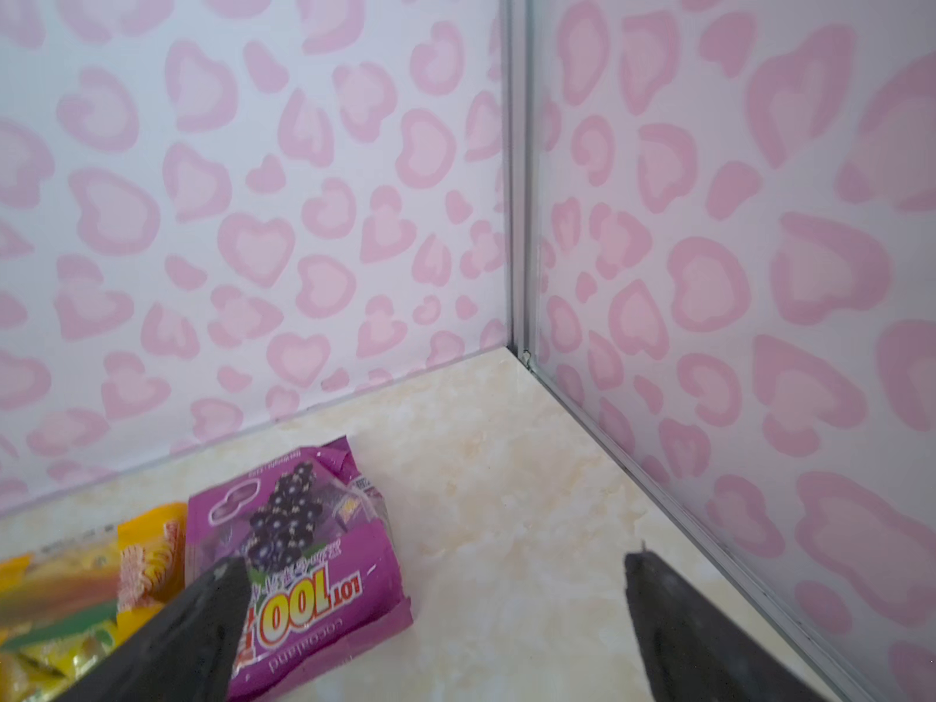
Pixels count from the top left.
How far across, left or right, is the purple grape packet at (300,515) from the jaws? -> left 9.4 cm
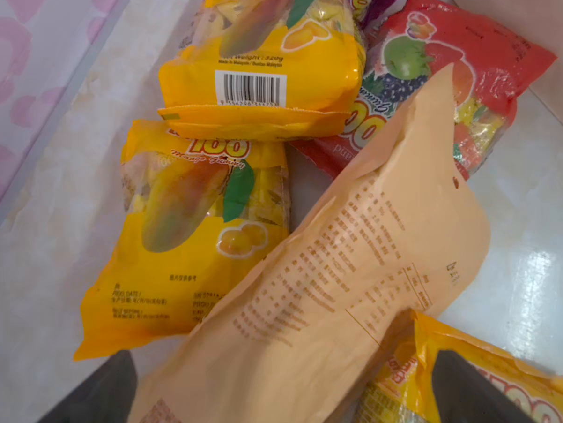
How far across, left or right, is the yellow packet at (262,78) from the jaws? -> left 1.1 cm
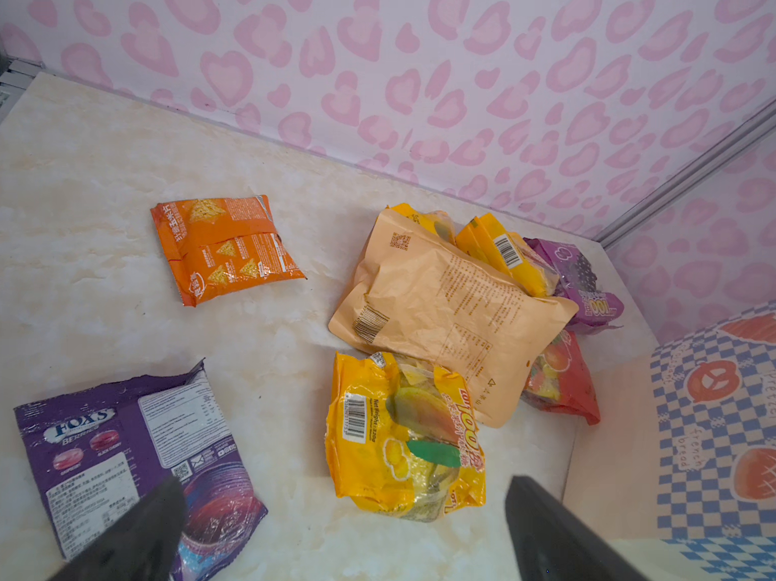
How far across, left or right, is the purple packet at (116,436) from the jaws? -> left 17.3 cm
